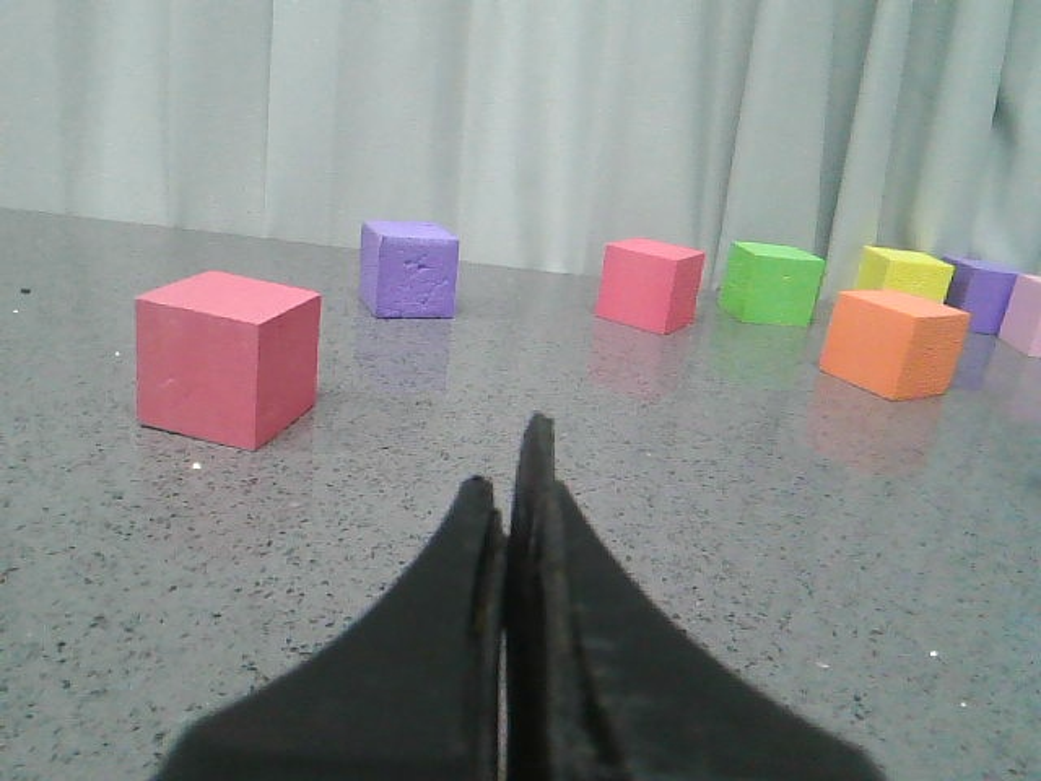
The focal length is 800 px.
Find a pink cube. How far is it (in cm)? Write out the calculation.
Location: (225, 340)
Edge pixels: (138, 355), (316, 364)
Apparent size = √((316 - 138)² + (364 - 355)²) = 178 px
True size ≈ 8.0 cm
Distance = focal length × true size / apparent size = 800 × 8.0 / 178 = 36.0 cm
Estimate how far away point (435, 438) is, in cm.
39.4
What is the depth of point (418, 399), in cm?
43.8
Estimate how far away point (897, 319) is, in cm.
52.2
